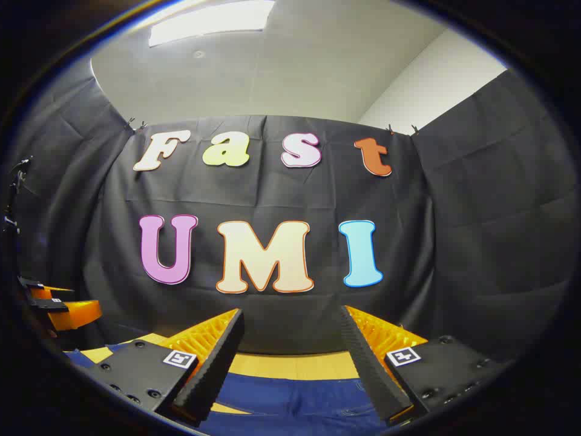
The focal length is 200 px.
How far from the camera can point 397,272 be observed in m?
0.687

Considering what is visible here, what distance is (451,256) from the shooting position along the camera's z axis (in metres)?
0.649

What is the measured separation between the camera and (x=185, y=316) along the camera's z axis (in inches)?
22.47

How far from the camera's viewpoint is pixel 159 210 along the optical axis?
0.631m

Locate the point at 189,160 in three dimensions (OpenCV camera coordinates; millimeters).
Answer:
(-434, -283, 718)

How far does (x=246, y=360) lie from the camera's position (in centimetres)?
53.0

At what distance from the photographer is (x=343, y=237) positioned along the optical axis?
709 millimetres

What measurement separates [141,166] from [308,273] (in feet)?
2.876

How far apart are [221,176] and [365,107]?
2.263m

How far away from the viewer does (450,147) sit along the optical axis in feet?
2.300

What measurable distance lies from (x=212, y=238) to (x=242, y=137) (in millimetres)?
513

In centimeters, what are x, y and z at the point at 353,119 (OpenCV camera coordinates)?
(85.5, -154.7, 226.4)

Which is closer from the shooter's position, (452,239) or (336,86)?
(452,239)

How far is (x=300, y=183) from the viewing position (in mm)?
763

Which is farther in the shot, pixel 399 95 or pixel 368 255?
pixel 399 95

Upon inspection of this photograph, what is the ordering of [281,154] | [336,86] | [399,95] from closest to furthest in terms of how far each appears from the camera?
[281,154] → [399,95] → [336,86]

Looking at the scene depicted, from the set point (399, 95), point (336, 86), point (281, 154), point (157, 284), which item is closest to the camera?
point (157, 284)

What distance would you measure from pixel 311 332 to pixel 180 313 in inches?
19.86

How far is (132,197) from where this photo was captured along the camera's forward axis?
0.606m

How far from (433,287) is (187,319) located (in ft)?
3.567

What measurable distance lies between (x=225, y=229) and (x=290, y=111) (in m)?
2.213

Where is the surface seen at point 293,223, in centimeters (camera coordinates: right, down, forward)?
(1.2, 2.4, 70.4)

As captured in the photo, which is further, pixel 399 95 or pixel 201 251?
pixel 399 95
